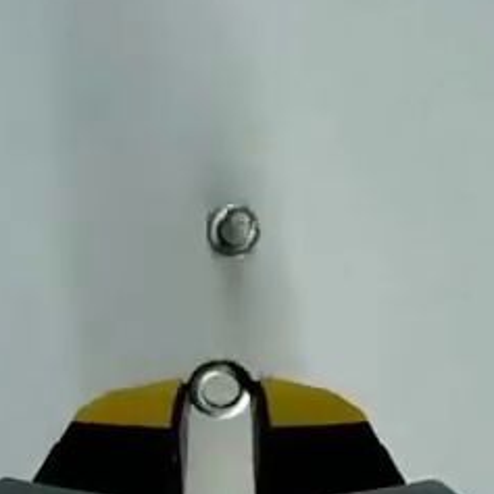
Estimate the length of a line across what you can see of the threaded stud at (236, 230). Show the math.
Actual size: about 2.1 cm
Edge pixels: (207, 230), (259, 230)
Size in pixels = 259 - 207 = 52 px
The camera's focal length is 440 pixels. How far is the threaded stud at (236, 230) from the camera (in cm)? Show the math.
Distance from the camera = focal length * actual size / size in pixels = 440 * 2.1 / 52 = 17.8 cm
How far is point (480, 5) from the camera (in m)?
0.188
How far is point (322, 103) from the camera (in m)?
0.183
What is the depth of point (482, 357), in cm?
16.6
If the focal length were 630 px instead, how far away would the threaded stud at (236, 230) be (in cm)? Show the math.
Distance from the camera = focal length * actual size / size in pixels = 630 * 2.1 / 52 = 25.4 cm
